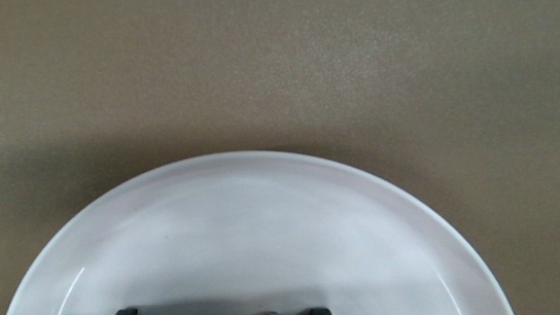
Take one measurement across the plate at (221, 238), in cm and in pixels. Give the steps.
Actual size ≈ 15.7 cm
Edges: (34, 261), (503, 294)
Apparent size = √((503 − 34)² + (294 − 261)²) = 470 px
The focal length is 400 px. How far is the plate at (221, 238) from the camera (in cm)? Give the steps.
Distance from the camera = focal length × actual size ÷ apparent size = 400 × 15.7 ÷ 470 = 13.4 cm
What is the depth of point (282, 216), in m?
0.141
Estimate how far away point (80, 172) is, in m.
0.145
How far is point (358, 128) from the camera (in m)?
0.141
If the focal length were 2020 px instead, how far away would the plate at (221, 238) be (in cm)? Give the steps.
Distance from the camera = focal length × actual size ÷ apparent size = 2020 × 15.7 ÷ 470 = 67.5 cm
